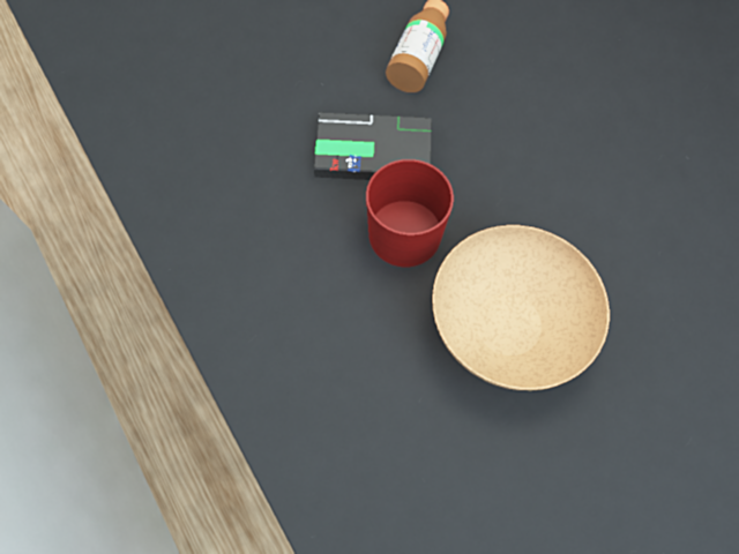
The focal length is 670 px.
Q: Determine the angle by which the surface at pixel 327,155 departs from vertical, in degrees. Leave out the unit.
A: 90
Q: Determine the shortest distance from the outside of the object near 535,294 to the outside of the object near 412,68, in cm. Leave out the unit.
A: 21.4
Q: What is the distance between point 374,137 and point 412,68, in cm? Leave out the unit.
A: 9.0
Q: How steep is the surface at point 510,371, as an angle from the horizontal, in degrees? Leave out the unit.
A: 39
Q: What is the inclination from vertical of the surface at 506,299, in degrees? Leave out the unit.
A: 89
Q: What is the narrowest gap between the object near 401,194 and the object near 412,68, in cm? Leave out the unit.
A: 14.3
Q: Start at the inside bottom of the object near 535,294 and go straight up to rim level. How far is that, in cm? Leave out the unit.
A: 5.7
